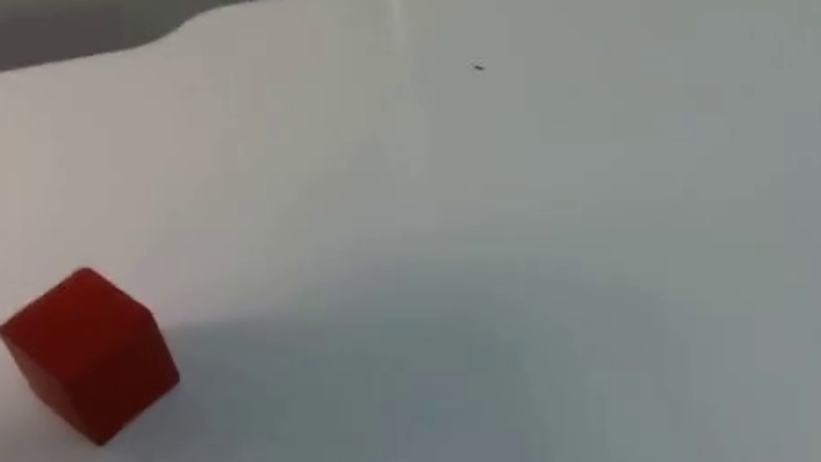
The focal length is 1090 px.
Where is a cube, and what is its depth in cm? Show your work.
Pixel: (92, 356)
Edges: (45, 294), (141, 412)
Size in the image = √((141 - 45)² + (412 - 294)²) = 152 px
Actual size ≈ 6.8 cm
Distance = focal length × actual size / size in the image = 1090 × 6.8 / 152 = 48.8 cm
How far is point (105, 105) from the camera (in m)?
0.66
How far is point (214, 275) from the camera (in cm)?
56.5
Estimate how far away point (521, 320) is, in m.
0.53
